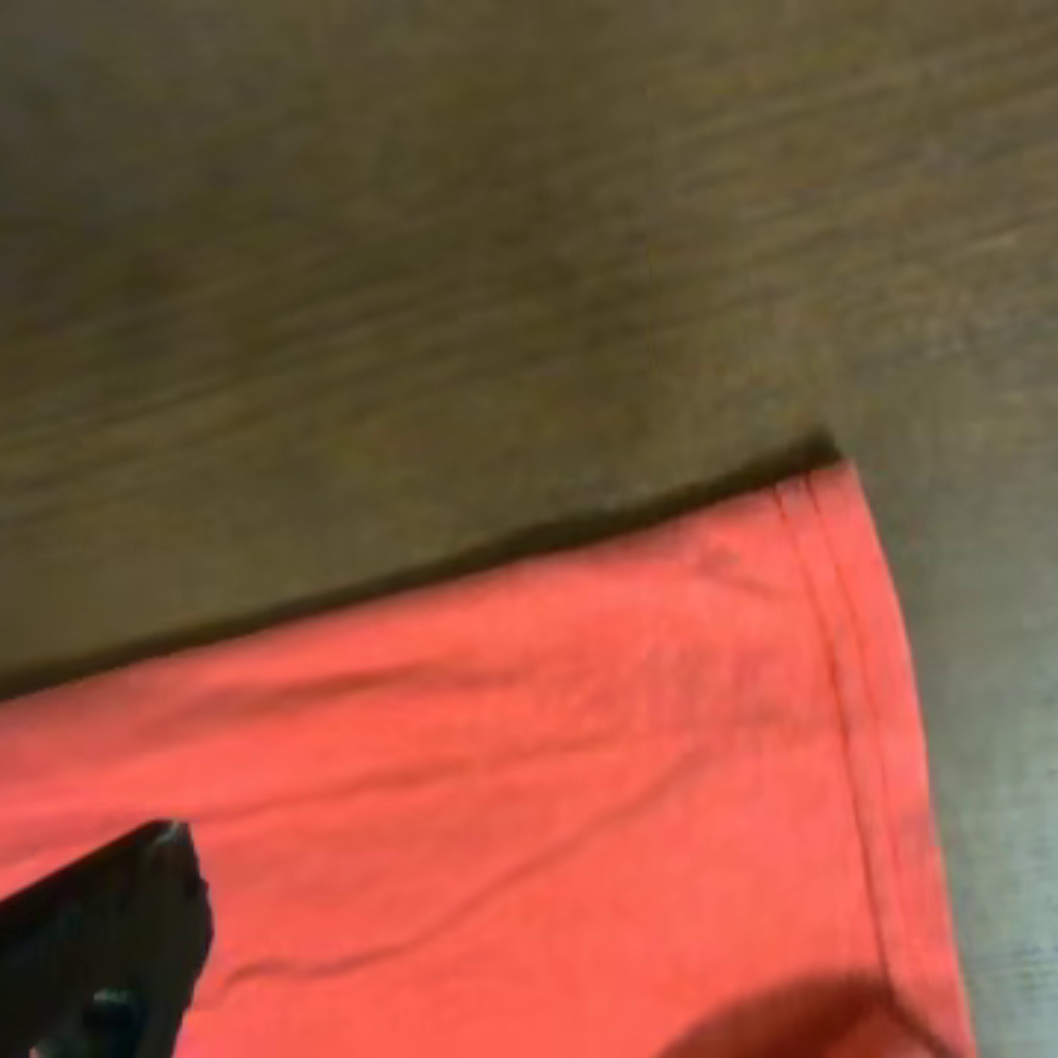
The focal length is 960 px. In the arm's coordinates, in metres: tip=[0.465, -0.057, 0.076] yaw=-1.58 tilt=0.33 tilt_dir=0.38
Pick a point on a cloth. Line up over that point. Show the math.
Cloth: pixel (545, 780)
Going straight down, the gripper lands at: (700, 657)
Gap right in the picture ≈ -0.031 m
Gap up in the picture ≈ -0.026 m
Picture right, in the arm's axes = (cos(yaw), sin(yaw)) = (cos(-1.58), sin(-1.58)) = (-0.009, -1.000)
Picture up, in the arm's axes = (-sin(yaw), cos(yaw)) = (1.000, -0.009)
Move = gap right × picture right + gap up × picture up = -0.031 × (-0.009, -1.000) + (-0.026) × (1.000, -0.009) = (-0.026, 0.031) m
Target = tip + move = (0.465, -0.057) + (-0.026, 0.031) = (0.439, -0.026) m
Distance to move = √((-0.026)² + 0.031²) = 0.040 m
Lined up already (within 0.02 m)? 0.040 ≥ 0.02, so no
